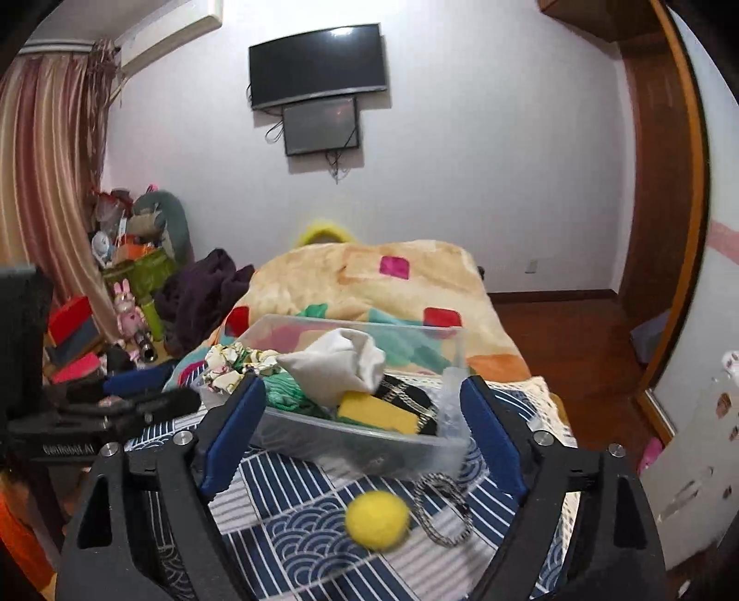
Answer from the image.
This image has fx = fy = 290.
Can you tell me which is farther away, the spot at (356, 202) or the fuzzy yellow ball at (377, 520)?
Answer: the spot at (356, 202)
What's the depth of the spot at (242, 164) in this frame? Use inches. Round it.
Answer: 54 inches
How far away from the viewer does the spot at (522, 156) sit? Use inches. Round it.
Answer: 50 inches
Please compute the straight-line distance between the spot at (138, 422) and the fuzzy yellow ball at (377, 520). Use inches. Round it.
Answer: 6 inches
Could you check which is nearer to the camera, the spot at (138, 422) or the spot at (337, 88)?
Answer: the spot at (138, 422)
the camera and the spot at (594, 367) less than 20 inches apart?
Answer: no
